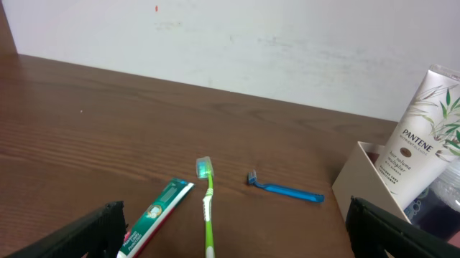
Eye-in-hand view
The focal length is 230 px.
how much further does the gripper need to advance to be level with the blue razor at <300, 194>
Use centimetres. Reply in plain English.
The blue razor at <300, 194>: 18.8 centimetres.
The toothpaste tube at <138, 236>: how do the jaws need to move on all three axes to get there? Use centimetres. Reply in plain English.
The move is 9.1 centimetres left, 12.3 centimetres down and 8.7 centimetres forward.
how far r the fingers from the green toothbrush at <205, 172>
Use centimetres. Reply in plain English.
The gap is 24.3 centimetres.
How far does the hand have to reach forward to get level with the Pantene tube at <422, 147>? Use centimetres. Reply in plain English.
12.6 centimetres in the pointing direction.
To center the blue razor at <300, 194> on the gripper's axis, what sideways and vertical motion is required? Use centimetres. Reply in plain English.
The sideways and vertical offset from the gripper's axis to the blue razor at <300, 194> is 9.9 centimetres right and 15.8 centimetres down.
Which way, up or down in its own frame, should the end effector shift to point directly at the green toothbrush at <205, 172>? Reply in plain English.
For pointing at the green toothbrush at <205, 172>, the required vertical shift in the gripper's frame is down.
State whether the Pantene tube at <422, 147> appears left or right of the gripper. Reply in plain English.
Right, no doubt.
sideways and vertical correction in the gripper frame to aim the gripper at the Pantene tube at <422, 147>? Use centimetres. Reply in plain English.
In the gripper frame, pointing the fingers straight at the Pantene tube at <422, 147> calls for a shift of 18.8 centimetres right and 4.3 centimetres down.
